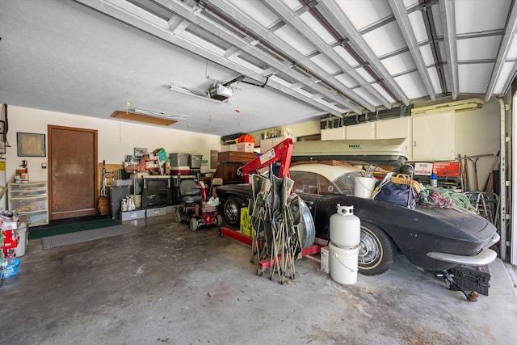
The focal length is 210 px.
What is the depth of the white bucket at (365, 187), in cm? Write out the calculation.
Endpoints: (354, 187), (374, 187)
True size ≈ 27.6 cm
Size in the image = 374 - 354 = 20 px
Depth = focal length * true size / size in the image = 210 * 27.6 / 20 = 289.8 cm
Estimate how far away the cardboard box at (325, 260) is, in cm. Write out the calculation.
Endpoints: (325, 246), (325, 273)
True size ≈ 34.2 cm
Size in the image = 273 - 246 = 27 px
Depth = focal length * true size / size in the image = 210 * 34.2 / 27 = 266.0 cm
